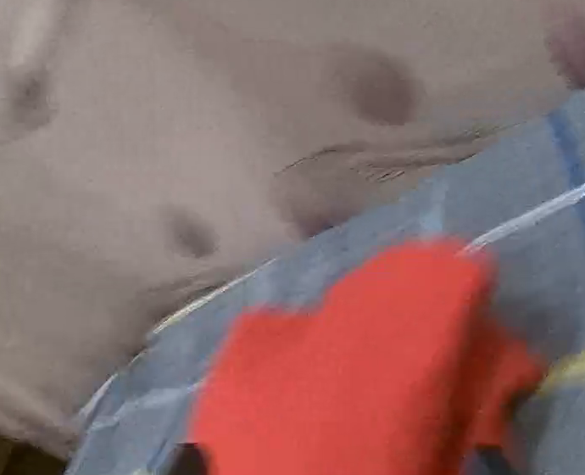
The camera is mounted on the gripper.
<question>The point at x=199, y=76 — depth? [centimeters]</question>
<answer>Looks like 38.5 centimeters.</answer>
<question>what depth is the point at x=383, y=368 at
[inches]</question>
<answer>Roughly 7.6 inches from the viewpoint.</answer>
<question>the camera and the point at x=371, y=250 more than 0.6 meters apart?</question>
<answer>no</answer>
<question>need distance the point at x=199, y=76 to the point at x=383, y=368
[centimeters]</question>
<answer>Approximately 28.1 centimeters.</answer>
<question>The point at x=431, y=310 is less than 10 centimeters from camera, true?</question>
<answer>no</answer>
